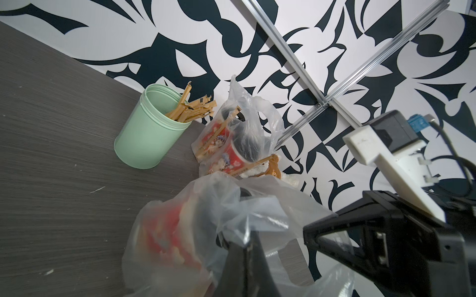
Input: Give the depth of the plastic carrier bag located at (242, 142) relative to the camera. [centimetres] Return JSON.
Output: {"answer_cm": 40.6}
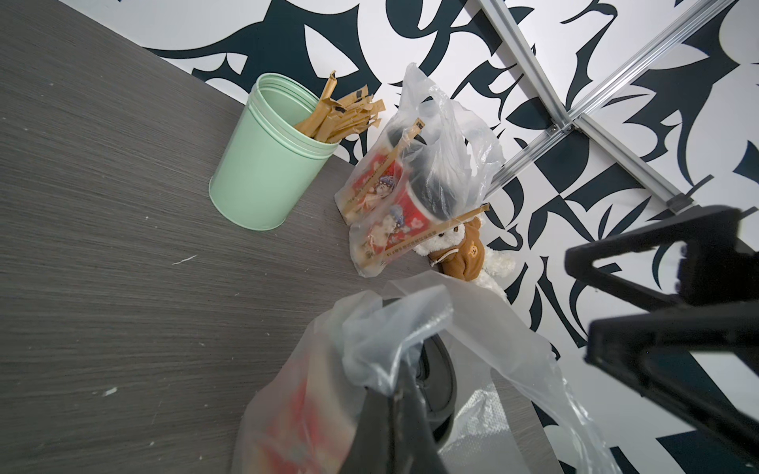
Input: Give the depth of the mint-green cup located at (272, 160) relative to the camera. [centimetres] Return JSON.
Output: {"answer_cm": 28.5}
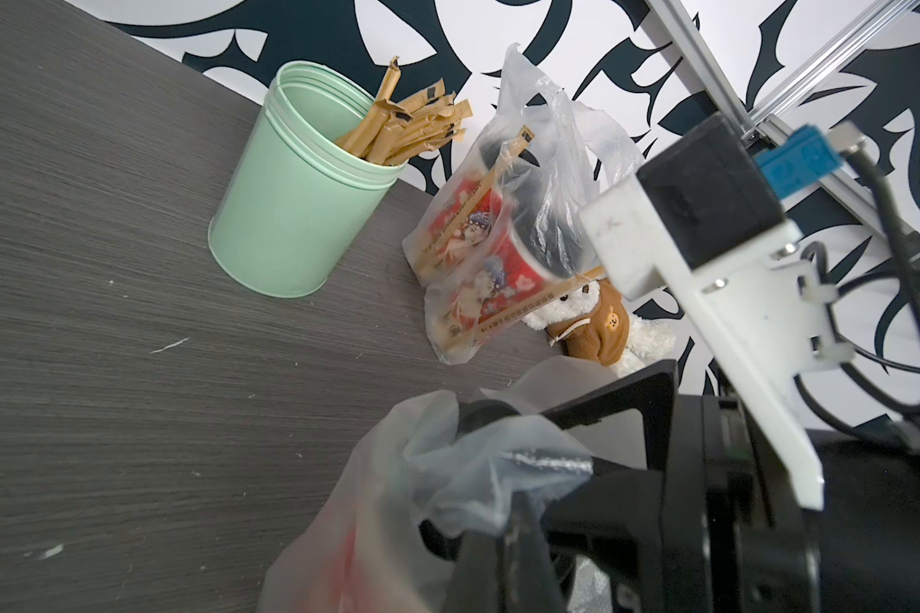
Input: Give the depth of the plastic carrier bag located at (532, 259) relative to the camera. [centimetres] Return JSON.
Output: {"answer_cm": 36.4}
